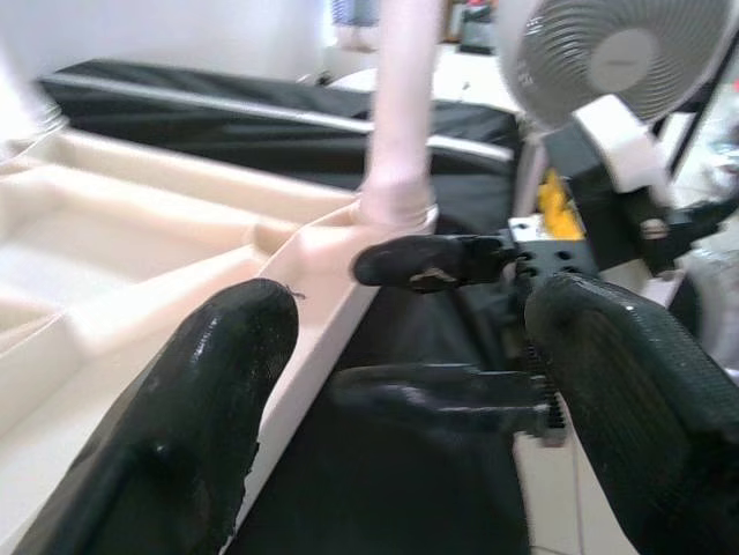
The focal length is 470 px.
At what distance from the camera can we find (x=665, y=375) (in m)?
0.06

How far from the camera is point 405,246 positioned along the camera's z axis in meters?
0.22

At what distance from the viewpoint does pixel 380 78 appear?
259mm

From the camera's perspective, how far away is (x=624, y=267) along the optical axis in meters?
0.19

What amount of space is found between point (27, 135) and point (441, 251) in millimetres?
319

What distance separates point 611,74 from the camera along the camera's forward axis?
1.748 feet

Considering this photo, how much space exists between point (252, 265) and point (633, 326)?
0.22 metres

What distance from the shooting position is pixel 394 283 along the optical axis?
22.8cm

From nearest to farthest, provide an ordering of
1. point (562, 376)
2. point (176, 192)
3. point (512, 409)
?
point (562, 376) → point (512, 409) → point (176, 192)

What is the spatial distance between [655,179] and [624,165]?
0.01 m

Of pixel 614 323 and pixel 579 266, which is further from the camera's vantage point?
pixel 579 266

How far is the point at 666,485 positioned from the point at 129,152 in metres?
0.39

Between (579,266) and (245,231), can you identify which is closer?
(579,266)

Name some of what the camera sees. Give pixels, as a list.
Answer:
- fan (612, 59)

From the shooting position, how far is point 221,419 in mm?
65

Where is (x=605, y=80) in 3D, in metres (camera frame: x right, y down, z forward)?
(0.268, -0.226, 0.538)

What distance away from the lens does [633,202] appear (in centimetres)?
16.7

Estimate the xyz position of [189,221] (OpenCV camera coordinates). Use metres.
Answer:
(-0.126, -0.038, 0.323)
